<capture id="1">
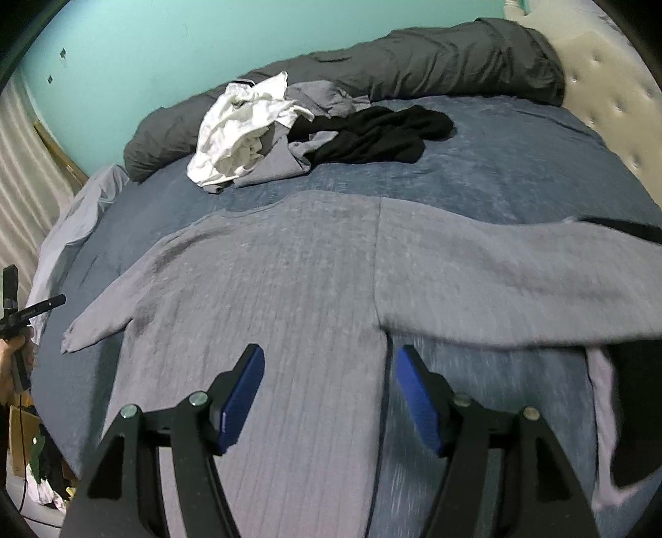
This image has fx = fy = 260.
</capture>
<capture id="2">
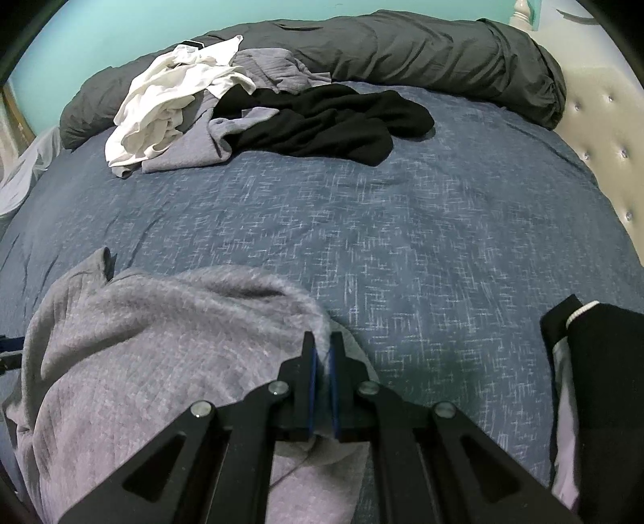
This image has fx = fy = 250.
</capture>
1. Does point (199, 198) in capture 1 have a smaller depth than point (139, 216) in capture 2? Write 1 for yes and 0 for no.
0
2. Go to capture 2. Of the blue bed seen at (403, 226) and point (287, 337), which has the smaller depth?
point (287, 337)
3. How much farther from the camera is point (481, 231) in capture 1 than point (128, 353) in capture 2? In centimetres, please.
11.4
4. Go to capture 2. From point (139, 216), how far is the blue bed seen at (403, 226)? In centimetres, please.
34.9
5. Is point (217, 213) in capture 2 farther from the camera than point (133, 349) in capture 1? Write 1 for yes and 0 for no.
0
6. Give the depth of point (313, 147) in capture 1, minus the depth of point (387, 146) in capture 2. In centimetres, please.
17.5
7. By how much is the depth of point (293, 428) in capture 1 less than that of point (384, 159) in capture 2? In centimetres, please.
7.3
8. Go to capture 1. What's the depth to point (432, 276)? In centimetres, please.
27.4
